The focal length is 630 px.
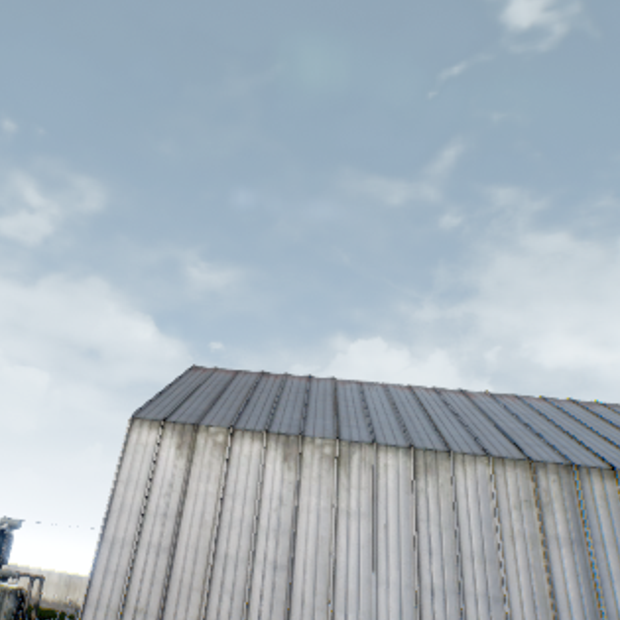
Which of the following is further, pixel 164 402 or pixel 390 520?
pixel 164 402

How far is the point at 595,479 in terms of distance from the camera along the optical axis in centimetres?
2594

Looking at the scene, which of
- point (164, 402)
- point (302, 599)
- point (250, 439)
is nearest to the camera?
point (302, 599)

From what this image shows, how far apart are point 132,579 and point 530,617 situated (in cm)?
1357

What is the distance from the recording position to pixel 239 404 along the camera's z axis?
3052 centimetres

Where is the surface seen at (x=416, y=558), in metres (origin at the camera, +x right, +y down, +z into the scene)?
(3.42, 8.77, 23.73)

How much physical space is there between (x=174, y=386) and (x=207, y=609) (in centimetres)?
1293

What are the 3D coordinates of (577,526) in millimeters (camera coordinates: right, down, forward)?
(9101, 7690, 24875)

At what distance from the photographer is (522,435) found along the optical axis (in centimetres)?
2982

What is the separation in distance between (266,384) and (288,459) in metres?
10.2

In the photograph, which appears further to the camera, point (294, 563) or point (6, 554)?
point (6, 554)

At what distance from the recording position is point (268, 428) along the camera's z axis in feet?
88.4

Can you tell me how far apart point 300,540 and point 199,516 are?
3.85 m

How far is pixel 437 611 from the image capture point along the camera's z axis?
22.9m

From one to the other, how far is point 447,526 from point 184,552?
31.8ft

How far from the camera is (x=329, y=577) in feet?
76.3

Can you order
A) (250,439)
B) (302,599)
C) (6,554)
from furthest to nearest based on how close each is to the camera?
(6,554) > (250,439) > (302,599)

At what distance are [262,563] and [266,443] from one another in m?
4.60

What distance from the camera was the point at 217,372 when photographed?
1487 inches

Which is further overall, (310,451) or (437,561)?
(310,451)

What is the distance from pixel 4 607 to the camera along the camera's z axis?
4273 centimetres

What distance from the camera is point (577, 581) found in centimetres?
2378

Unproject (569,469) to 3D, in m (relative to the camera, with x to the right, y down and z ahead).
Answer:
(9.33, 5.98, 26.11)
